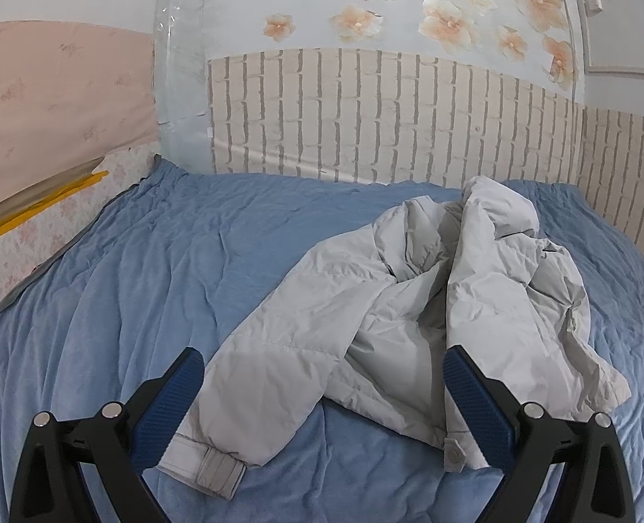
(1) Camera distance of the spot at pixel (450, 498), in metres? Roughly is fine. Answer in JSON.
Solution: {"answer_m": 0.20}
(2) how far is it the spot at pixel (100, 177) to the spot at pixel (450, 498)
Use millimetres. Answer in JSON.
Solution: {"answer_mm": 1171}
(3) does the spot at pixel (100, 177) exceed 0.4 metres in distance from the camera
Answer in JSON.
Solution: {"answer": true}
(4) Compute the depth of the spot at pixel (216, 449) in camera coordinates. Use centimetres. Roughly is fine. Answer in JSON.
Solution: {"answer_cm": 23}
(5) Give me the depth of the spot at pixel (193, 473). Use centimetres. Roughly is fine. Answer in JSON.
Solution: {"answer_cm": 21}
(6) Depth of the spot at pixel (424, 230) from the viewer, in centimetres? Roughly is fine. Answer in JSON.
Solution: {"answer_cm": 49}
